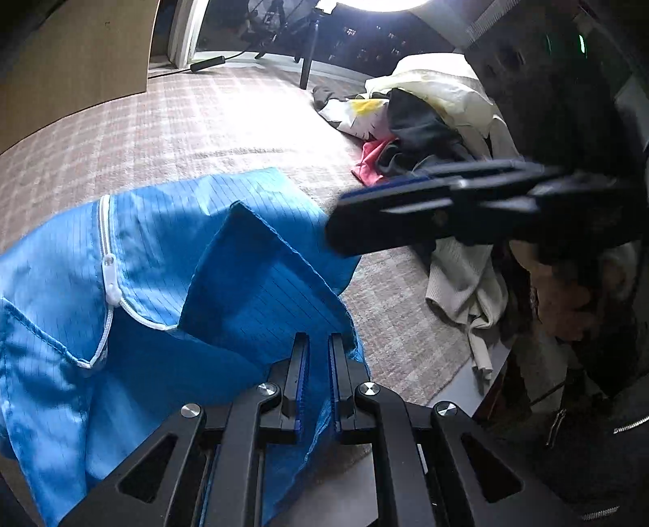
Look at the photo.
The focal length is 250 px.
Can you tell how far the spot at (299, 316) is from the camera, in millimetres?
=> ~112 millimetres.
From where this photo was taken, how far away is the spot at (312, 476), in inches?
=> ~5.1 inches.
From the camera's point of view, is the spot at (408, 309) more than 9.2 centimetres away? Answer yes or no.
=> Yes.
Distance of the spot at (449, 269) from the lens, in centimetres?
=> ~25.0 centimetres.
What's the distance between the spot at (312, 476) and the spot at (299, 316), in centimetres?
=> ~12.3 centimetres.
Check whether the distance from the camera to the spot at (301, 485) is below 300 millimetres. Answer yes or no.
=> Yes.
